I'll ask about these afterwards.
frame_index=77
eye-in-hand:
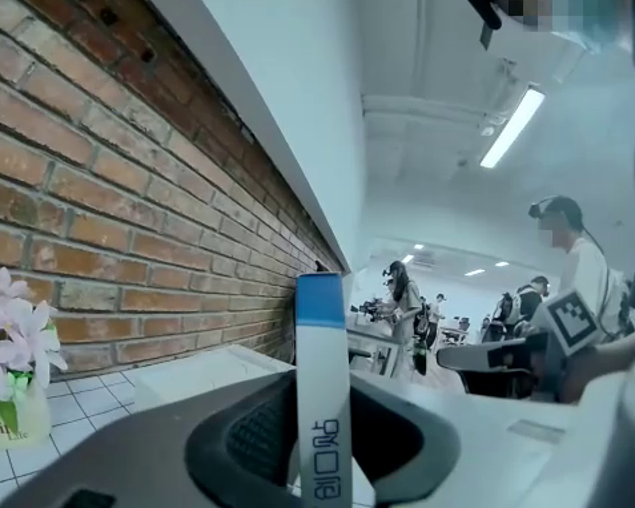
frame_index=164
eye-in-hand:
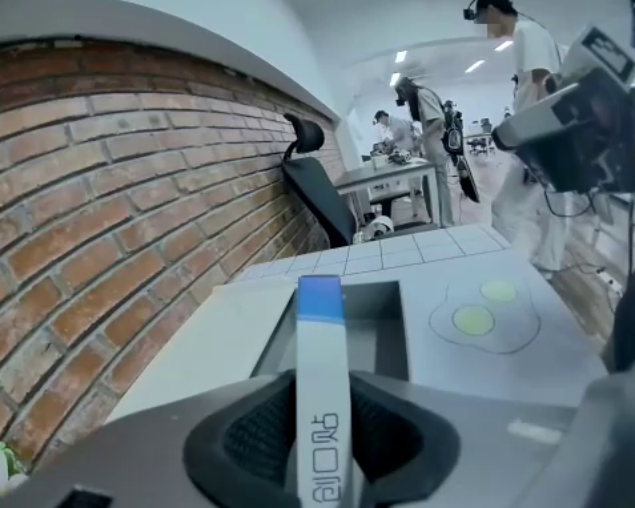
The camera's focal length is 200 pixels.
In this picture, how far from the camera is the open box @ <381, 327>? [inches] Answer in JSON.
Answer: {"result_in": 8.6}
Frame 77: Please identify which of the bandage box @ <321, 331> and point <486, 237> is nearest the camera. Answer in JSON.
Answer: {"result": "bandage box @ <321, 331>"}
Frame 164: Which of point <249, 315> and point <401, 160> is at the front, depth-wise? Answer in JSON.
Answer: {"result": "point <249, 315>"}
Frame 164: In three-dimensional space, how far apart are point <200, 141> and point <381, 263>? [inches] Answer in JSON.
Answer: {"result_in": 22.6}
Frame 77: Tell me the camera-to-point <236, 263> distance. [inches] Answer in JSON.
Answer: {"result_in": 26.0}
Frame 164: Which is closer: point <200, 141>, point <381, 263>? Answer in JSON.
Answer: {"result": "point <381, 263>"}
